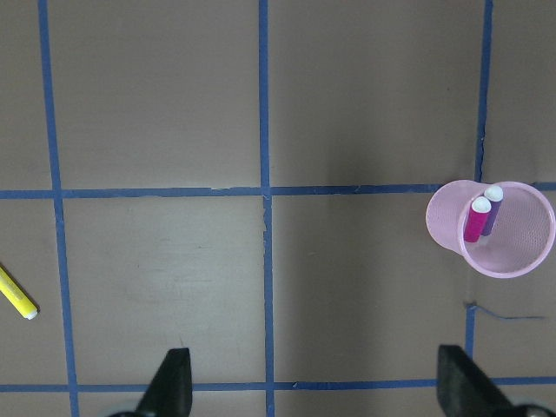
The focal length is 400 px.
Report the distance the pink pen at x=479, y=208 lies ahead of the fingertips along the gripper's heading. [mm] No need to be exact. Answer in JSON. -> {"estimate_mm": 204}
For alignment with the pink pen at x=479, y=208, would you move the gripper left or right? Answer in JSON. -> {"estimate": "right"}
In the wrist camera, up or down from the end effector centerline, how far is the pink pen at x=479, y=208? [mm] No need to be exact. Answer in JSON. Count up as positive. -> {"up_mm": 36}
